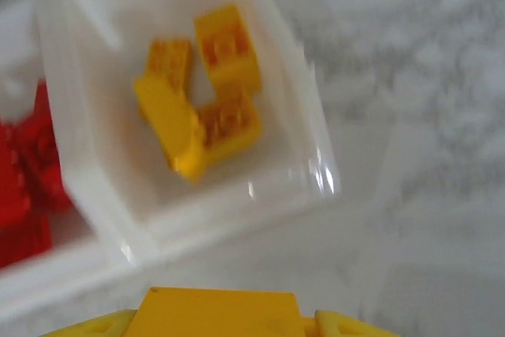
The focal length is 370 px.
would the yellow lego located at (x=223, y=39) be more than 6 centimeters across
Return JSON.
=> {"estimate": false}
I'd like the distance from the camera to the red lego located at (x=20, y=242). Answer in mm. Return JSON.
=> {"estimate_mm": 240}
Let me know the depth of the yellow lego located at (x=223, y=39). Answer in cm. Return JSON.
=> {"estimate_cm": 22.9}
